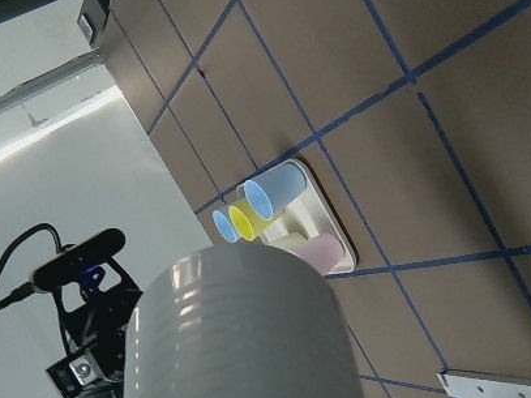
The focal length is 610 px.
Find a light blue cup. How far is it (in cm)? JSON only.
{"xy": [269, 193], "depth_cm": 99.4}
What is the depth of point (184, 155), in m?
1.445
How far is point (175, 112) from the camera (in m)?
1.352
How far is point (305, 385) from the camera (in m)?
0.138
